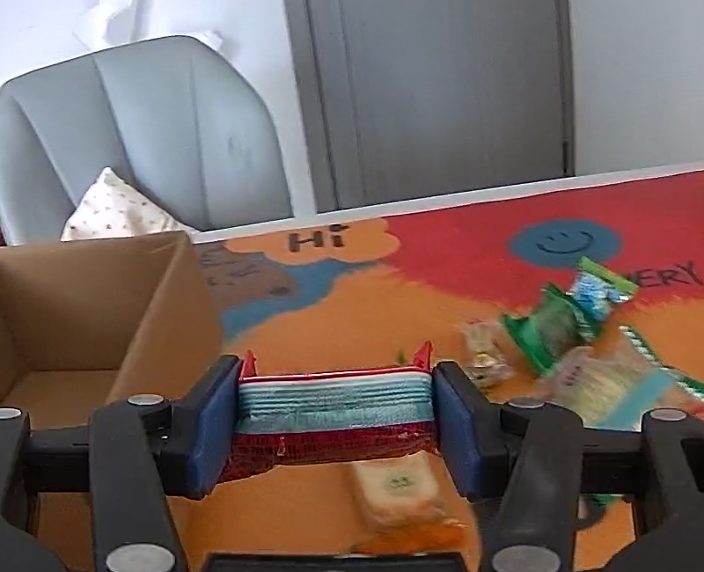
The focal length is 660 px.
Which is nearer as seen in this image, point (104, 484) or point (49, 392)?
point (104, 484)

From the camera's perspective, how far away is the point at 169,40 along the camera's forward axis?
1.027 m

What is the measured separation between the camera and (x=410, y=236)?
579 millimetres

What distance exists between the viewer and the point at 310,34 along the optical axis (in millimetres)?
1858

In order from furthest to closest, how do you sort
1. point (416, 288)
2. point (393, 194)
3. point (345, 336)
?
point (393, 194) → point (416, 288) → point (345, 336)

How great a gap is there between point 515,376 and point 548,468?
0.308 metres

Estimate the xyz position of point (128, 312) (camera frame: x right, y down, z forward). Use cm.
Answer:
(-14.4, 1.9, 40.8)

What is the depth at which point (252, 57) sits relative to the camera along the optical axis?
6.184ft

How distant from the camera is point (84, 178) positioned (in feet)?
3.122

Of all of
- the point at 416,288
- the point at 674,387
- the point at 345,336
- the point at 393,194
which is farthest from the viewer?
the point at 393,194

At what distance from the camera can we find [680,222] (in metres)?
0.528

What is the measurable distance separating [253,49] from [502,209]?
1486 millimetres

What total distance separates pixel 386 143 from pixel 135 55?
1.136m

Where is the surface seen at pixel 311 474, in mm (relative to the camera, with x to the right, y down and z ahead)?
(-21, 100, 337)

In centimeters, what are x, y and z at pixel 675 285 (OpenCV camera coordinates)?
(23.7, 0.4, 44.3)

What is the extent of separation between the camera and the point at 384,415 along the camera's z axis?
122mm

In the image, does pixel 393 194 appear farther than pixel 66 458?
Yes

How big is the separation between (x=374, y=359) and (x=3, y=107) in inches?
30.11

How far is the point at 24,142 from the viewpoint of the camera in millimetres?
881

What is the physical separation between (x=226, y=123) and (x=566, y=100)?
4.427ft

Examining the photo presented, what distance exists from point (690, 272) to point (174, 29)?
5.776ft

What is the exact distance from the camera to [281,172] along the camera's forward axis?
1045mm

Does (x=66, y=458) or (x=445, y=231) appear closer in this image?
(x=66, y=458)
